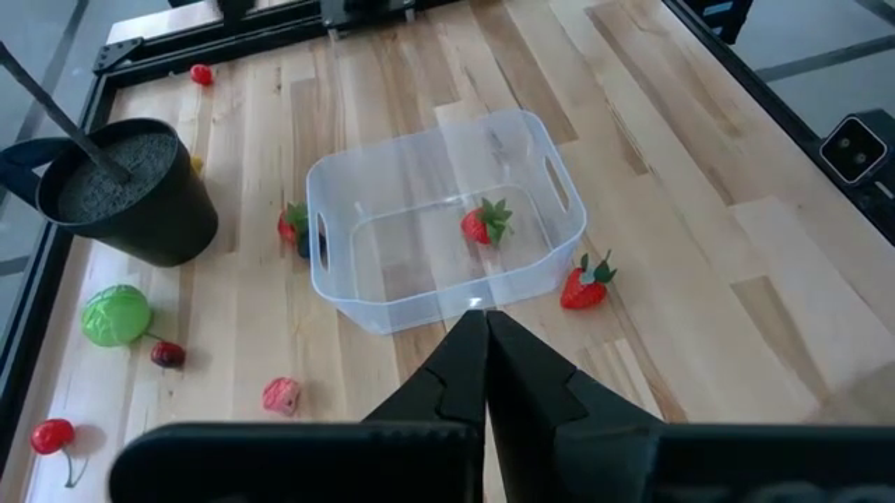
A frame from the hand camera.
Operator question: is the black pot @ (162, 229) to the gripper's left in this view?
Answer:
Yes
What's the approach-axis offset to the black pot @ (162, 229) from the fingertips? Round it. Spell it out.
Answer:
Twenty-seven centimetres
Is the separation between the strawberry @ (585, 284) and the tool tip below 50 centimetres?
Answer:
Yes
